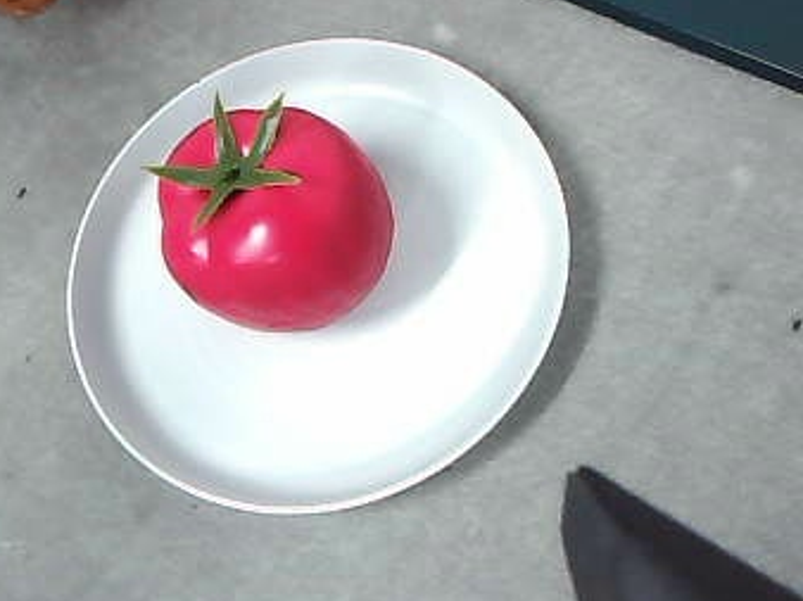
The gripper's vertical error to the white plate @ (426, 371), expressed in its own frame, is 101 millimetres down.
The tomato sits 222 millimetres from the gripper's fingertips.
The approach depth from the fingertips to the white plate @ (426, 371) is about 225 millimetres.
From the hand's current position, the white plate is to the right.
